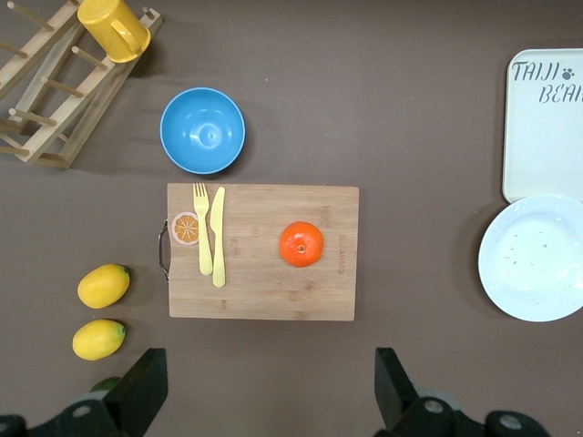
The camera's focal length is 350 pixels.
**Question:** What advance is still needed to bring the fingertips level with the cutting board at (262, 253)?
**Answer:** About 44.6 centimetres.

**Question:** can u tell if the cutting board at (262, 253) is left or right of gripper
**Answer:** Left.

